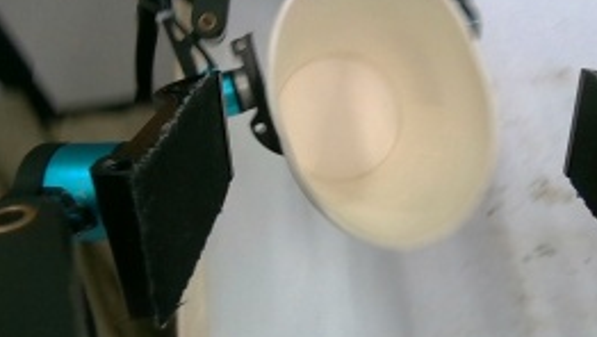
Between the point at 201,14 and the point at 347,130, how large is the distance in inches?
2.33

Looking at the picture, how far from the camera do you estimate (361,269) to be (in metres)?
0.237

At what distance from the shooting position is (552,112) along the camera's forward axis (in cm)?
25.9

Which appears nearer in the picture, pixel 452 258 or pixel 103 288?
pixel 452 258

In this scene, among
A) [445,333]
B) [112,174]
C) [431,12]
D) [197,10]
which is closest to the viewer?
[112,174]

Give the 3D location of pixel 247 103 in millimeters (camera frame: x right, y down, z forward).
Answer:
(-14, -18, 141)

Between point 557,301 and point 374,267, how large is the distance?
85 mm

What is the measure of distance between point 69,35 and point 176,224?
1207 mm

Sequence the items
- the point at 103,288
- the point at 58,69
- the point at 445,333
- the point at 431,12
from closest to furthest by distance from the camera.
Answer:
the point at 431,12 → the point at 445,333 → the point at 103,288 → the point at 58,69

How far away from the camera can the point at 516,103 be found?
0.264 m

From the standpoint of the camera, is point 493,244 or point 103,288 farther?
point 103,288

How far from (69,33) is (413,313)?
1.142 metres

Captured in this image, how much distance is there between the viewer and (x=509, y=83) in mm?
270

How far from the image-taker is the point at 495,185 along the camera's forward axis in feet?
0.807

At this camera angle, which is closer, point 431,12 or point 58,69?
point 431,12

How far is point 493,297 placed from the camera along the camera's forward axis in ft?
0.735

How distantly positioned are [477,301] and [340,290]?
63mm

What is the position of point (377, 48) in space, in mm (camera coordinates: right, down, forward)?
(23, -34, 138)

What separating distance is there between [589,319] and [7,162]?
0.366 meters

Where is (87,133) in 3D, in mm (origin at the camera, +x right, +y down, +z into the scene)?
(-159, -28, 400)

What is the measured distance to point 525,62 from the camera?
274 millimetres

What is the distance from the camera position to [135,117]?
411 mm

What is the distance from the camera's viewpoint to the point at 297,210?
9.98 inches
